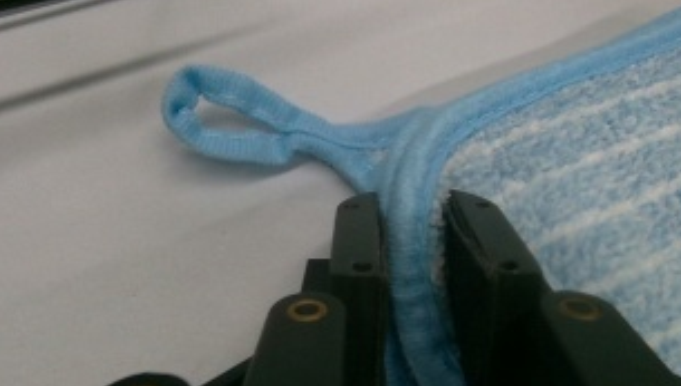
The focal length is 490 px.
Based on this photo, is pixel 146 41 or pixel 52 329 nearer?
pixel 52 329

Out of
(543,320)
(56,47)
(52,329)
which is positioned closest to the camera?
(543,320)

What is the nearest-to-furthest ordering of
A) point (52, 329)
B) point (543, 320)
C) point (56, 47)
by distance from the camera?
1. point (543, 320)
2. point (52, 329)
3. point (56, 47)

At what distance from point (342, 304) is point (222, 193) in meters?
0.05

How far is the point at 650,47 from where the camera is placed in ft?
0.42

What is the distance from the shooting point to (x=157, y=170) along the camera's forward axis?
0.11m

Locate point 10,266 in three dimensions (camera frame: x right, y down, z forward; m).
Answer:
(-0.066, 0.015, 0.098)

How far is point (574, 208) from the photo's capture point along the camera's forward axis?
4.01 inches

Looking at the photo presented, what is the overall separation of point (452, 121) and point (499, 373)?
5.5 cm

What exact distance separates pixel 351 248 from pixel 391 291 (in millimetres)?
14

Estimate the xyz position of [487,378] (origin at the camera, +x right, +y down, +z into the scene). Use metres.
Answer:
(0.022, 0.028, 0.071)

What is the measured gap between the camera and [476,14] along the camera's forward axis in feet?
0.48

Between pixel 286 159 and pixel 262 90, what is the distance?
1.5 centimetres

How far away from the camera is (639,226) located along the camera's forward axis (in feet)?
0.33

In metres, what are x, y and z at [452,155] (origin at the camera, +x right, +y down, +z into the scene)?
(0.024, -0.008, 0.102)

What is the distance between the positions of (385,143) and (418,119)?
0.034 ft

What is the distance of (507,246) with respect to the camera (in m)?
0.07

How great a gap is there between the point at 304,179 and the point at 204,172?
1.00 inches

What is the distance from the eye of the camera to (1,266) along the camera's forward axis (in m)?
0.10

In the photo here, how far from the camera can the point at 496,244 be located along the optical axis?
0.08 meters

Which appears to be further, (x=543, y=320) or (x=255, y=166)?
(x=255, y=166)

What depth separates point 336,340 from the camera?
0.06 metres
